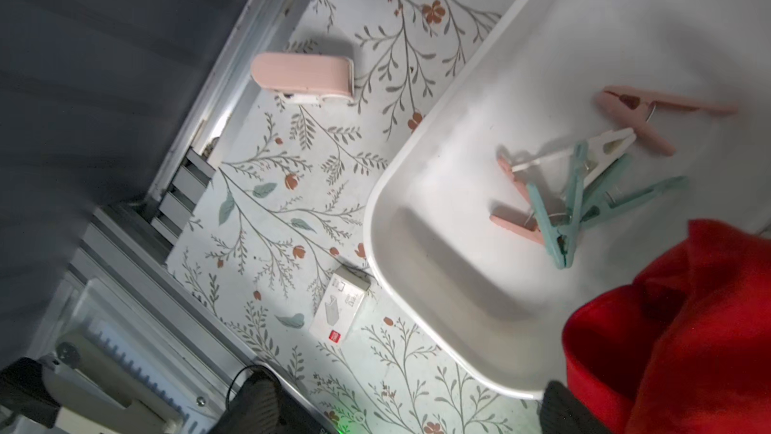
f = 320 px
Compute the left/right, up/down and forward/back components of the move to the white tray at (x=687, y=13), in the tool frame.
right by 6.5 inches; up by 4.1 inches; forward by 6.2 inches
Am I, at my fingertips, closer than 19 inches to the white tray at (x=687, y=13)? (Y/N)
Y
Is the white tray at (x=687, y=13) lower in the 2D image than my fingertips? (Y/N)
N
